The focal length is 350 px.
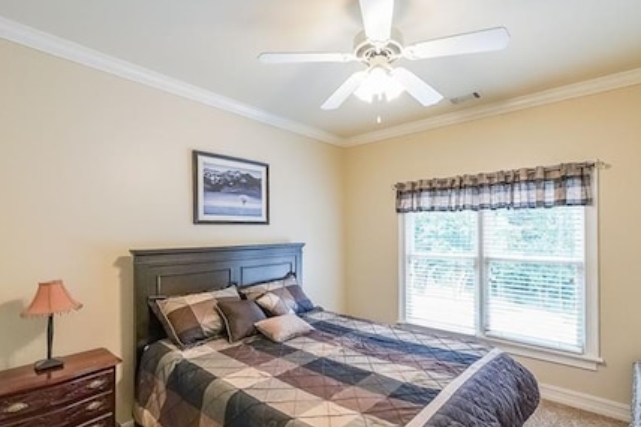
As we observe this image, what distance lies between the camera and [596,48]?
2.27 m

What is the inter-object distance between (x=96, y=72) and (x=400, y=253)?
3.08 metres

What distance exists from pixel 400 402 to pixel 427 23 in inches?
80.1

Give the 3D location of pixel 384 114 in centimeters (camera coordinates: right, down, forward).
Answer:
(67, -99, 361)

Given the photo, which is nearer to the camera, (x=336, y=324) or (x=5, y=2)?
(x=5, y=2)

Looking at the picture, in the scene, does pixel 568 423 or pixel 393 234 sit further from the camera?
pixel 393 234

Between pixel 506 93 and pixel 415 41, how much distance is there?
4.18ft

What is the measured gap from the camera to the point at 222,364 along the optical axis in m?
2.06

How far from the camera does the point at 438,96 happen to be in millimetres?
2194

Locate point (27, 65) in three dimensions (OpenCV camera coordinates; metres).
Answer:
(-1.73, -0.87, 2.27)

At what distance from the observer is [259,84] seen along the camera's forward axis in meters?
2.93

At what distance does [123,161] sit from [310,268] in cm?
210

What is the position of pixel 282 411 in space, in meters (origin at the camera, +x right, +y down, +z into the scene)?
(-0.16, 0.88, 1.51)

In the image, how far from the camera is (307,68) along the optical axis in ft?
8.62

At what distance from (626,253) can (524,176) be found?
3.14 ft

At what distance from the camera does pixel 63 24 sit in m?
2.21

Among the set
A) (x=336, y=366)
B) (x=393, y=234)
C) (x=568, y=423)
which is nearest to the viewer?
(x=336, y=366)

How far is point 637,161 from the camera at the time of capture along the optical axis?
2508 mm

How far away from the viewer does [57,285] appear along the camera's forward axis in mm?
2034

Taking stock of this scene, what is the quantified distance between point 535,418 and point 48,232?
12.0 feet

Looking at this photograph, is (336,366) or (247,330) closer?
(336,366)

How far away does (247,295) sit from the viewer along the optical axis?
2.93 m

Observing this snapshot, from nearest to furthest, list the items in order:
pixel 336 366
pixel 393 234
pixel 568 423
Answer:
pixel 336 366, pixel 568 423, pixel 393 234
